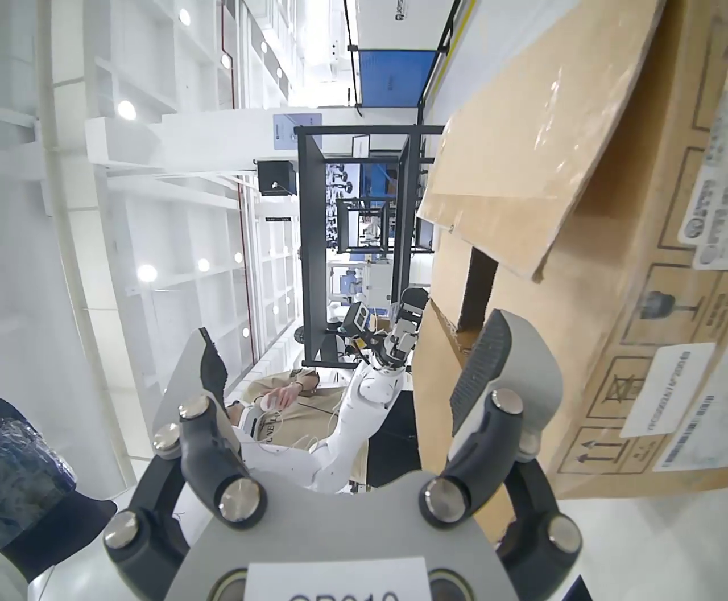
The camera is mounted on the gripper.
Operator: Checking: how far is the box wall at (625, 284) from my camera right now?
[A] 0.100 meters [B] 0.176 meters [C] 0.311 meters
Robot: A
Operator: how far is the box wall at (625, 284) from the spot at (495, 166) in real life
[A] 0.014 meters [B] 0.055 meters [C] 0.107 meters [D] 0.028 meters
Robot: C
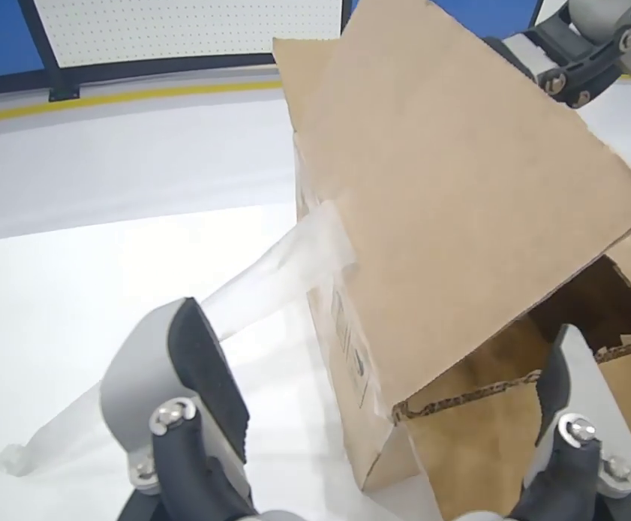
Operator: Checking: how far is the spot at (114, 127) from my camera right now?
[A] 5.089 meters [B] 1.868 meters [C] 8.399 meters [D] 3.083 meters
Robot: B
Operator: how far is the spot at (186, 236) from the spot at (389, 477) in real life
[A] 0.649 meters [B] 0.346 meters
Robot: B
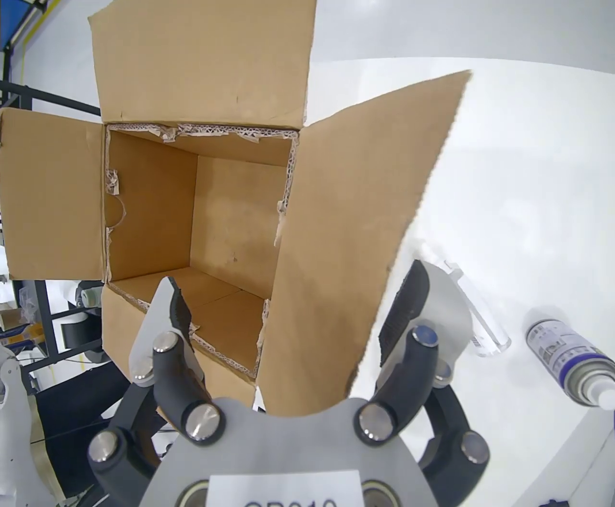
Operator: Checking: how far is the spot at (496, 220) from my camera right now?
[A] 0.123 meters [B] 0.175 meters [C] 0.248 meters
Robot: C
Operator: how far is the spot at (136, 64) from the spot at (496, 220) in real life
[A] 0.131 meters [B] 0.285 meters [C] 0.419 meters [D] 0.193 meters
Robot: C
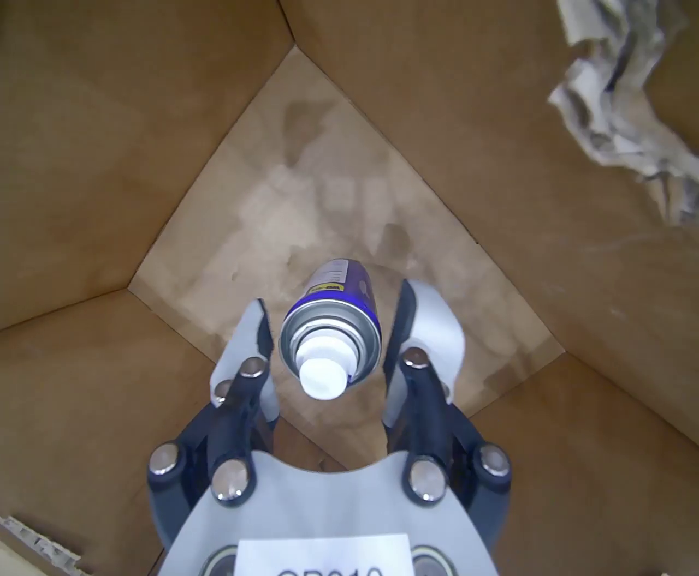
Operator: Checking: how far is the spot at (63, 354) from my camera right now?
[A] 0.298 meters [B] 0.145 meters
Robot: B
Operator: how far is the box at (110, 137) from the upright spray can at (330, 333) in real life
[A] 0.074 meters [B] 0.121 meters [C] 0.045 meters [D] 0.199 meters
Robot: B
